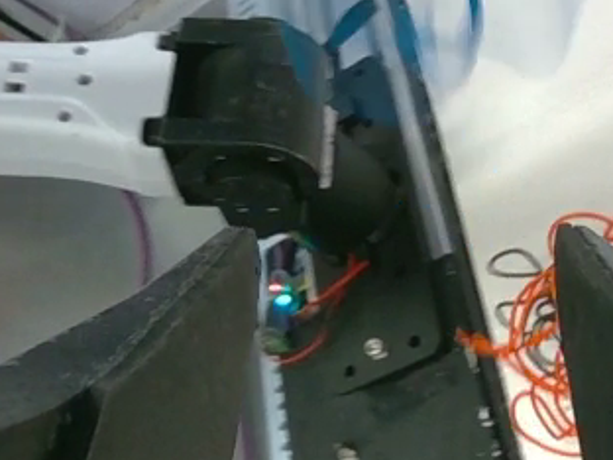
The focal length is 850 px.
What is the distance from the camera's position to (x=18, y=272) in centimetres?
69.4

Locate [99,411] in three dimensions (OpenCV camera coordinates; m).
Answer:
(-0.018, 0.016, 0.079)

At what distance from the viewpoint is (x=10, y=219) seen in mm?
734

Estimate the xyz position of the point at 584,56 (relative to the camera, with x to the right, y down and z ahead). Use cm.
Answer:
(14.7, -9.1, 42.7)

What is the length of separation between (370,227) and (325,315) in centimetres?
5.6

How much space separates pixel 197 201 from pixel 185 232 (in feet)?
0.613

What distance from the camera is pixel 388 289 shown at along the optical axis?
44.5 centimetres

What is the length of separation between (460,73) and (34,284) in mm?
373

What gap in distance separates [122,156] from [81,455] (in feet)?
1.033

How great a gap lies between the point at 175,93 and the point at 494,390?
199 millimetres

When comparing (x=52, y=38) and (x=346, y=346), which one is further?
(x=52, y=38)

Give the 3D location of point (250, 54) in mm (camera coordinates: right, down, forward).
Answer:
(-24, -79, 381)

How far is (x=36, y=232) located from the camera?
699 millimetres

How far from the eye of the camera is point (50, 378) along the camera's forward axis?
0.087 m

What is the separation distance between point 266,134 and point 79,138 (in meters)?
0.081

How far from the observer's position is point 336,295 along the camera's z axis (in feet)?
1.521

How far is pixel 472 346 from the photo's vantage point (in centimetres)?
41.1

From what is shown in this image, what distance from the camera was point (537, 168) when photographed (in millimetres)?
423

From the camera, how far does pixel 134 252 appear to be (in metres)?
0.610
